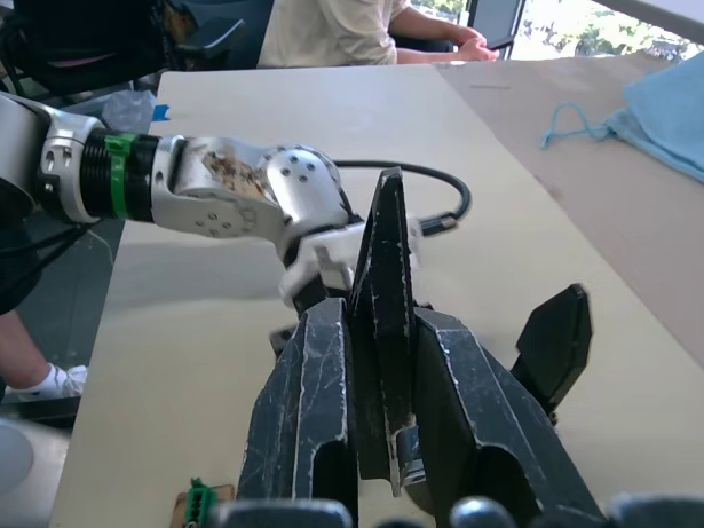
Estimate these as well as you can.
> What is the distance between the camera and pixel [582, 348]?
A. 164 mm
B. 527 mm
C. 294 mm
A.
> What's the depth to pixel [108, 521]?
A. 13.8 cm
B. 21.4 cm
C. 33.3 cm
B.
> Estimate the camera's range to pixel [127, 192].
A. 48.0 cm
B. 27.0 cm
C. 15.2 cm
B.
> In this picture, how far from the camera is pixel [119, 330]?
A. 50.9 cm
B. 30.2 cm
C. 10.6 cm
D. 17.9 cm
B.
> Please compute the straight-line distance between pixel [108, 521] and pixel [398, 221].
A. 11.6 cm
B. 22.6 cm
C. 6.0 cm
B.
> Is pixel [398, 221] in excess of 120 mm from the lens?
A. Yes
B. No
B.
